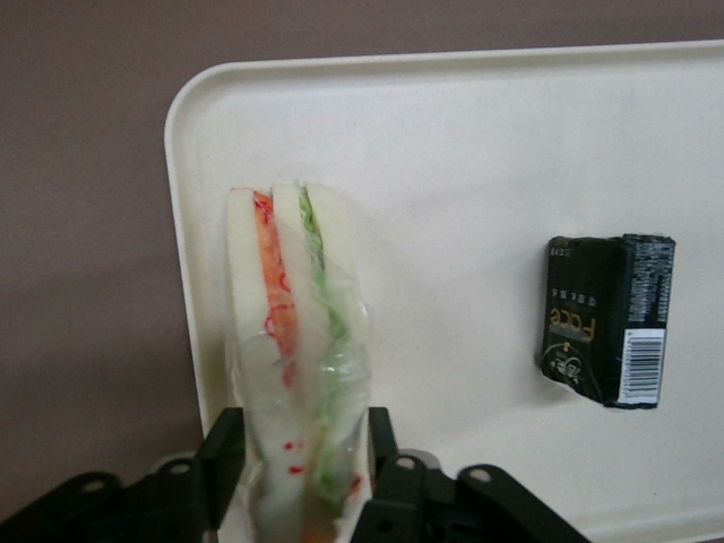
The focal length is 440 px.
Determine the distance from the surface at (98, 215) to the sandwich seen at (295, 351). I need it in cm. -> 12.9 centimeters.
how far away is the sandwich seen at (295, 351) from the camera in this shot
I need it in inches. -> 5.5 inches.
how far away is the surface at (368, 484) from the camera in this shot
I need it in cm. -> 14.1 centimeters.
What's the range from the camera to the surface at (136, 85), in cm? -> 19.9 centimeters.
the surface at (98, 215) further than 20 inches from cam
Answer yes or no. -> No.
